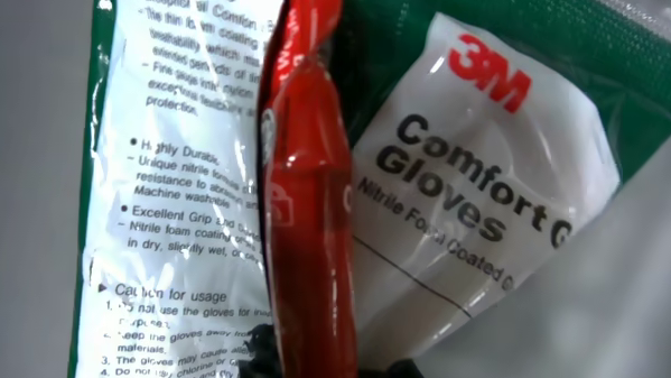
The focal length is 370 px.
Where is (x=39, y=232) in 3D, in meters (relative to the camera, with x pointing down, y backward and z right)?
(0.014, -0.118, -0.096)

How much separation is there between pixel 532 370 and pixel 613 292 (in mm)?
33

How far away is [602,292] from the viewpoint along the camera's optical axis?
0.105 meters

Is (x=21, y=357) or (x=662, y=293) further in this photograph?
(x=21, y=357)

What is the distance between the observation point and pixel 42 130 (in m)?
0.112

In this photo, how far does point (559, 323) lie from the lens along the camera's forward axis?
4.23 inches

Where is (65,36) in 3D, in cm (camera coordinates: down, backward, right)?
(-4.6, -10.8, -8.1)

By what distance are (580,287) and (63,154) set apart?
16.3 centimetres

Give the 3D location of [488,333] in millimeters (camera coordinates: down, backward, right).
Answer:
(43, -108, 46)

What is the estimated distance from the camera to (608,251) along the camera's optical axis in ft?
0.342

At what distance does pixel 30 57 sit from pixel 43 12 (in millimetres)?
14

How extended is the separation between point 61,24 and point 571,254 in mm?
166

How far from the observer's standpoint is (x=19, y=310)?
122 millimetres

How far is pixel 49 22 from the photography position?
107mm

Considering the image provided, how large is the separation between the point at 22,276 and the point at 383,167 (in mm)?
125

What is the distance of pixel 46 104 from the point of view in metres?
0.111

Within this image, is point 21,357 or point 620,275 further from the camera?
point 21,357

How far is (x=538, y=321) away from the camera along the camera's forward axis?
0.108 meters

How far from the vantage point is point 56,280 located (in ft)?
0.398

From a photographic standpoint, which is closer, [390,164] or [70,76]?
[390,164]
